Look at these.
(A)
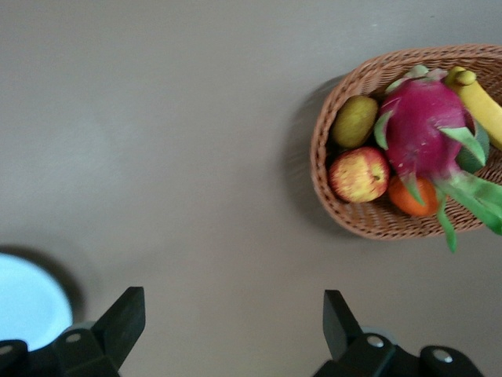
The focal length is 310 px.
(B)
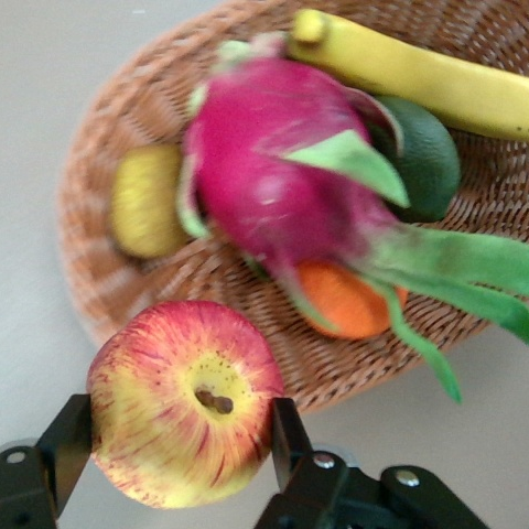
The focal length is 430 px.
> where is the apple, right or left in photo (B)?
left
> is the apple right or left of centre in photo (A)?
right
